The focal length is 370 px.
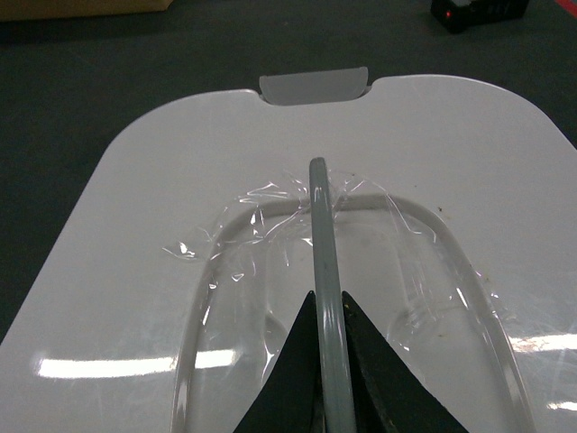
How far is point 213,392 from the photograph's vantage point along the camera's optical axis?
0.11 m

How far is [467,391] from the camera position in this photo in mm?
104

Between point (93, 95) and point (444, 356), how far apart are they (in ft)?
2.23

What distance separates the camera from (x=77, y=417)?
10.6 cm

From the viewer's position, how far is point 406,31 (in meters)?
0.69

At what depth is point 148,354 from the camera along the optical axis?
11.4cm

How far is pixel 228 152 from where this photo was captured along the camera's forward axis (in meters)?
0.18

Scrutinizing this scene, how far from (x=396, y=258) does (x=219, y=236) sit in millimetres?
68

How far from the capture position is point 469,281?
0.402ft

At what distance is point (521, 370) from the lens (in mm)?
105

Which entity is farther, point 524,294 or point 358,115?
point 358,115

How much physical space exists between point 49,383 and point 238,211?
0.09 m

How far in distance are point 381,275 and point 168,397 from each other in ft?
0.26

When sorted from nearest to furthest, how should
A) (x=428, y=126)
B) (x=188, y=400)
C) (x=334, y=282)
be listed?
(x=334, y=282), (x=188, y=400), (x=428, y=126)

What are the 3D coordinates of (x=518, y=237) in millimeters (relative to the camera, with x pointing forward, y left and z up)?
(135, -84, -5)

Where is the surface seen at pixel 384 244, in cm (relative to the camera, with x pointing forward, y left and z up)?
(13.7, -3.4, -0.8)

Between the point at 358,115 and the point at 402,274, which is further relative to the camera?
the point at 358,115

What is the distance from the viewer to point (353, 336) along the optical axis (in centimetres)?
7.5

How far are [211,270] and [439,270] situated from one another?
0.08 metres

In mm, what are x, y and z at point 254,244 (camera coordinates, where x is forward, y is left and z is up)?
(142, 16, -8)

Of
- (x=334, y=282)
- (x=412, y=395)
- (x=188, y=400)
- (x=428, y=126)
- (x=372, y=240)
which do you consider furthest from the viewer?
(x=428, y=126)

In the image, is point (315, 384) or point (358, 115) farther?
point (358, 115)

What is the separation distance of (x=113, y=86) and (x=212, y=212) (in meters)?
0.59
